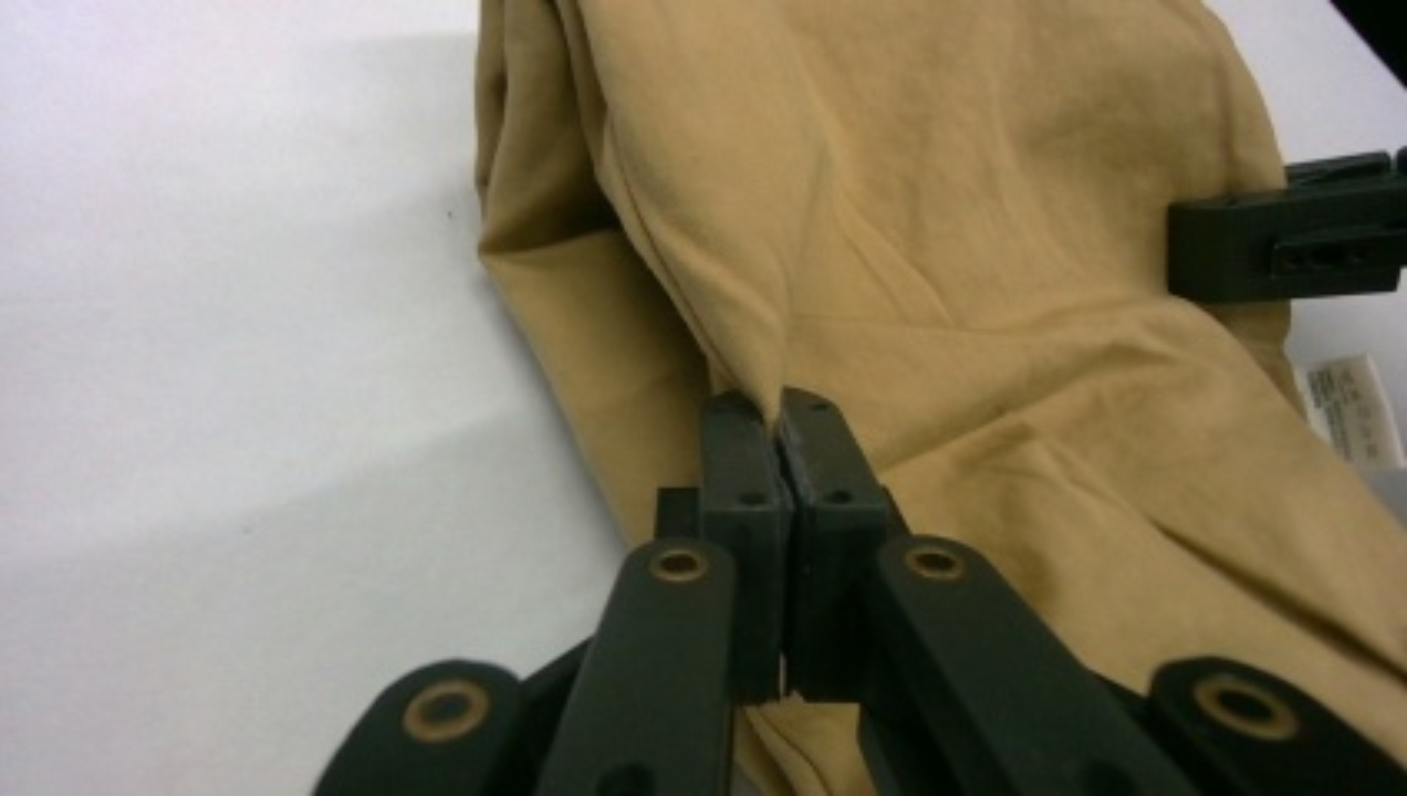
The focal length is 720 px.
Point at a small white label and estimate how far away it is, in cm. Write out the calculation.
Pixel: (1358, 406)
Endpoints: (1332, 361), (1369, 471)
Size in the image = √((1369 − 1332)² + (471 − 361)²) = 116 px
Real size ≈ 3.5 cm
Distance = focal length × real size ÷ size in the image = 720 × 3.5 ÷ 116 = 21.7 cm
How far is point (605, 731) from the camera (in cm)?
4.9
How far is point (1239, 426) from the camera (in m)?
0.146
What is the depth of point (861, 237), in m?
0.135
